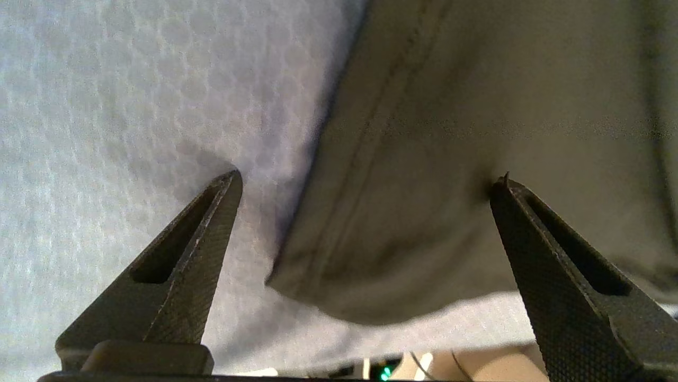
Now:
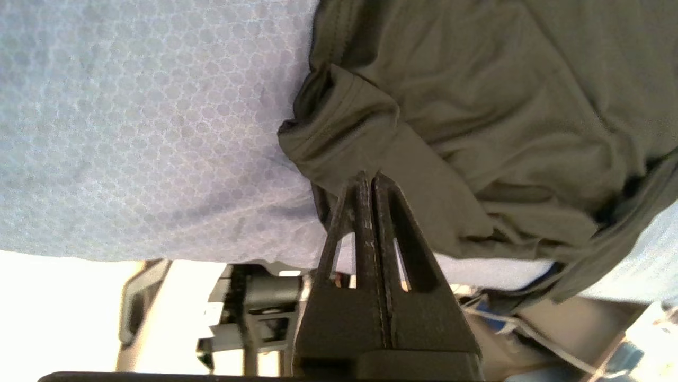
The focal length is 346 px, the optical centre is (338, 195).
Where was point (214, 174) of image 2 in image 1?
[241, 309]
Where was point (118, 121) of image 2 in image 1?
[93, 279]
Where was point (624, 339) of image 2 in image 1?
out of view
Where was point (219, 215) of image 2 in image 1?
[254, 354]
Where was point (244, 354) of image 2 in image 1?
out of view
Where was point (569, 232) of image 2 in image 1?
out of view
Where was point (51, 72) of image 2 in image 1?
out of view
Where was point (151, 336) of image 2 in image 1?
out of view
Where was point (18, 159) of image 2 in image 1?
out of view
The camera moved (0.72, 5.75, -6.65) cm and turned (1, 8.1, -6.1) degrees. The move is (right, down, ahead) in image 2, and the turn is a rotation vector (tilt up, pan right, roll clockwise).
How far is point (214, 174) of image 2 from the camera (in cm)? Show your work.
In image 1: (241, 309)
Lens distortion: small
Corrected for the turn = (241, 309) rotated by (-1, -8.1, 6.1) degrees = (172, 308)
Shift in y = 308 − 174 = 134 px
Pixels from centre = 308 − 195 = 113 px
Depth = (focal length × move down − pixels from centre × move ahead) ÷ shift = (346 × 5.75 − 113 × (-6.65)) ÷ 134 = (1989.5 − (-751.45)) ÷ 134 = 2740.95 ÷ 134 = 20.5 cm
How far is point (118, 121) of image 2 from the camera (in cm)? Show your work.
In image 1: (93, 279)
Lens distortion: small
Corrected for the turn = (93, 279) rotated by (-1, -8.1, 6.1) degrees = (0, 264)
Shift in y = 264 − 121 = 143 px
Pixels from centre = 264 − 195 = 69 px
Depth = (focal length × move down − pixels from centre × move ahead) ÷ shift = (346 × 5.75 − 69 × (-6.65)) ÷ 143 = (1989.5 − (-458.85)) ÷ 143 = 2448.35 ÷ 143 = 17.1 cm
